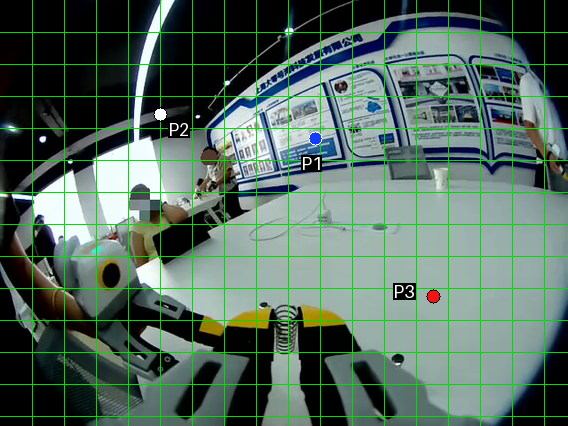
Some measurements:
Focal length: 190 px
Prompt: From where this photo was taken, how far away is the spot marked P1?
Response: 7.8 feet.

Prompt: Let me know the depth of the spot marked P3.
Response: 0.6 feet.

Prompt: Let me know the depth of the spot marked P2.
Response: 9.6 feet.

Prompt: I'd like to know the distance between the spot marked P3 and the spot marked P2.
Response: 15.5 feet.

